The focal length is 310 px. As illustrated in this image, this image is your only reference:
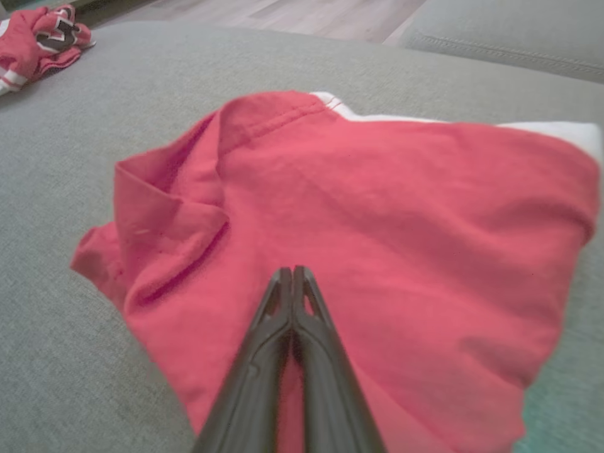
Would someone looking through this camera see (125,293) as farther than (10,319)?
No

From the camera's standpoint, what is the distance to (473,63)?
0.899 ft

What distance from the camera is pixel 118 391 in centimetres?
11.7

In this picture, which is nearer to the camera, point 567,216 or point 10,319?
point 567,216

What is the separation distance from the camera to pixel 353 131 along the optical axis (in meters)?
0.142

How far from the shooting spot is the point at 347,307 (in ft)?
0.325

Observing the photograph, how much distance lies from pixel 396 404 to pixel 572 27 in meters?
0.539

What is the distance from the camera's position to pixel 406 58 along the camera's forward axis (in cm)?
28.8

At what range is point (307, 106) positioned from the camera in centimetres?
15.8

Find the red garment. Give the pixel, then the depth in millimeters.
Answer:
(387, 201), 112 millimeters

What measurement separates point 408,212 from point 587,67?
17.73 inches

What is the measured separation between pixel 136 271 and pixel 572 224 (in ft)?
0.478

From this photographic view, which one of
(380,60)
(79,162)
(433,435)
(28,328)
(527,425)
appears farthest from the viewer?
(380,60)

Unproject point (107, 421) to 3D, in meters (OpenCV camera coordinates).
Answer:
(-0.077, 0.077, 0.111)

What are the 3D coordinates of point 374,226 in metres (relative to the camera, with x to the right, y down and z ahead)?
(0.026, 0.000, 0.112)

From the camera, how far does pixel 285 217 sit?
121 millimetres

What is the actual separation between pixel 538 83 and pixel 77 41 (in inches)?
18.25

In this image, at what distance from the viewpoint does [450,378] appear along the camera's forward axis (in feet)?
0.274
